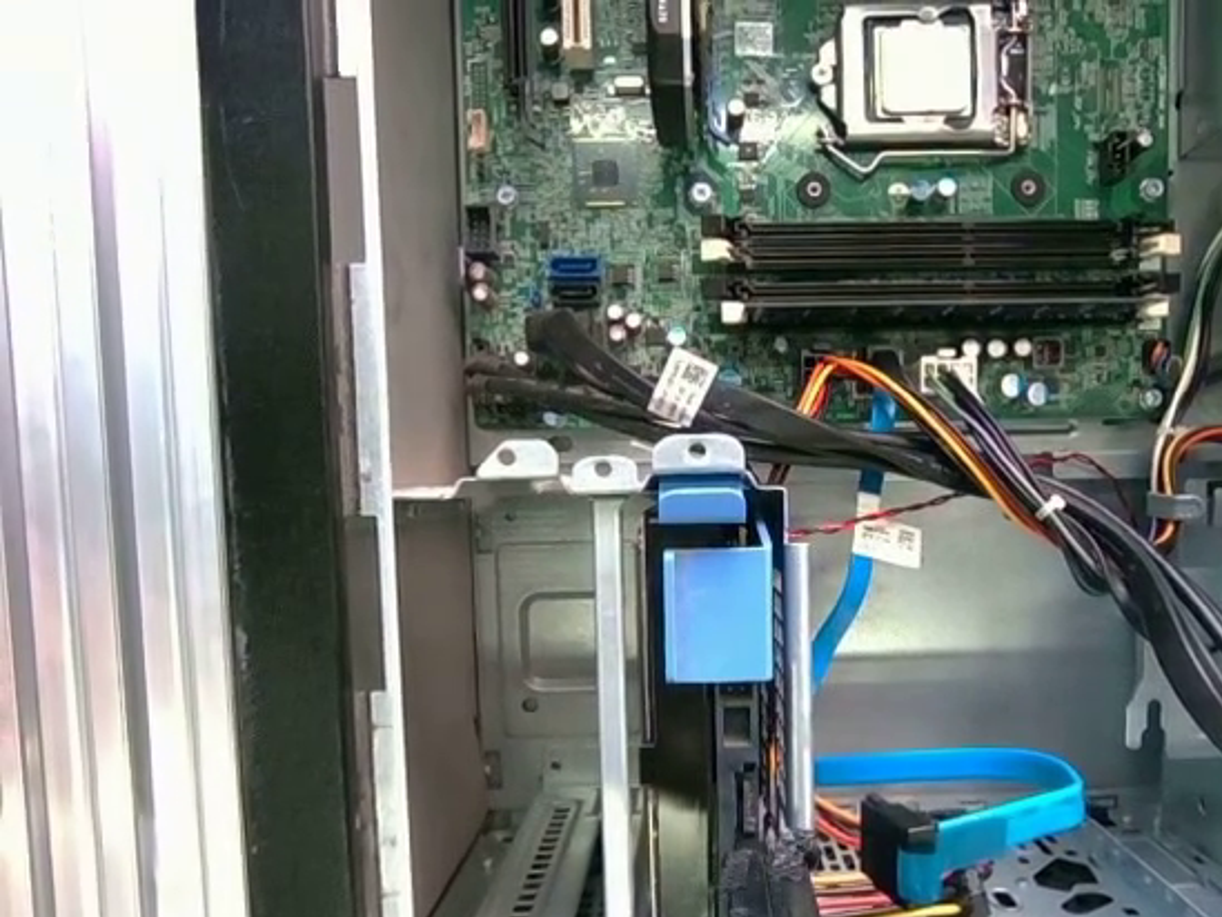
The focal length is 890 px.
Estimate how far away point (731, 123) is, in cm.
29.5
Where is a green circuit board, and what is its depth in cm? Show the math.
Position in the image: (570, 172)
Opposite edges: (468, 210), (1167, 210)
Size in pixels = 1167 − 468 = 699 px
Physical size ≈ 23.9 cm
Depth = focal length × physical size / size in pixels = 890 × 23.9 / 699 = 30.4 cm
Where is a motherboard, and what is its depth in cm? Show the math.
Position in the image: (764, 188)
Opposite edges: (466, 210), (1167, 210)
Size in pixels = 1167 − 466 = 701 px
Physical size ≈ 24.0 cm
Depth = focal length × physical size / size in pixels = 890 × 24.0 / 701 = 30.5 cm
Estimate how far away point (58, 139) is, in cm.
31.1
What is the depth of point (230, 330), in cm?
14.7
